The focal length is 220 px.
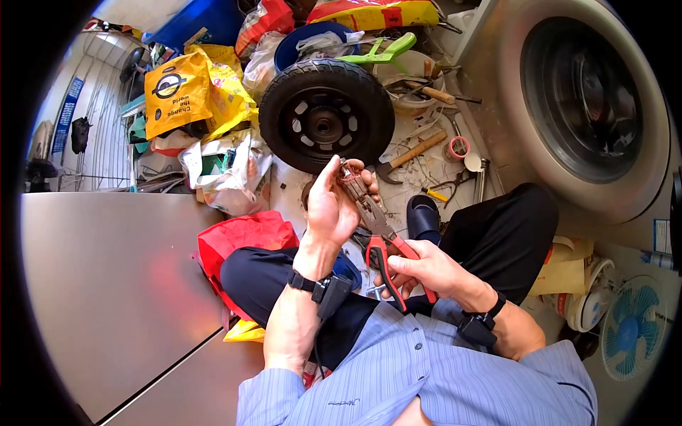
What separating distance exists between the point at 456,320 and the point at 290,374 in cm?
31.6

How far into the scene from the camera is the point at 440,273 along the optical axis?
0.28 meters

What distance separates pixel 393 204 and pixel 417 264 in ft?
1.57

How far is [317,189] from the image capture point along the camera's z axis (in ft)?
0.99

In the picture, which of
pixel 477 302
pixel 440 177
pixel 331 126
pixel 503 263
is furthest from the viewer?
pixel 440 177

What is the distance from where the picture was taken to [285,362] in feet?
0.93

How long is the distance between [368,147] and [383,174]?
129mm

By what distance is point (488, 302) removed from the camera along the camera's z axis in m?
0.28

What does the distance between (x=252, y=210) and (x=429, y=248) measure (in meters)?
0.64

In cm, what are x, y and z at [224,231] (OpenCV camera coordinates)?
(-34.6, 3.0, 50.7)

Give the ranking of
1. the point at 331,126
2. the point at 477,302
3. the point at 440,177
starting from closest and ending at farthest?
the point at 477,302
the point at 331,126
the point at 440,177

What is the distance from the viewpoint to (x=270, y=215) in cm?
73.7

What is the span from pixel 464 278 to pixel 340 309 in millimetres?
249

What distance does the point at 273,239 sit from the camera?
2.219 ft

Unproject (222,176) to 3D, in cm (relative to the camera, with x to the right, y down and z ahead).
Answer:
(-41.4, -13.7, 58.5)

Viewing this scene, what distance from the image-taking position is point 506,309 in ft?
0.91

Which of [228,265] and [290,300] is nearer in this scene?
[290,300]

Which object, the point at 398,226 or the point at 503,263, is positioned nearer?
the point at 503,263

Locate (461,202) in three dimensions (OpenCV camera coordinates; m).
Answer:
(0.389, -0.065, 0.737)

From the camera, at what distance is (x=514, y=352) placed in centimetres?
26.2

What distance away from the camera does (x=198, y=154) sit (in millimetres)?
587

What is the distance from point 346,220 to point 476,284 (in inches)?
8.89

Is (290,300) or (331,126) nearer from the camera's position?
(290,300)
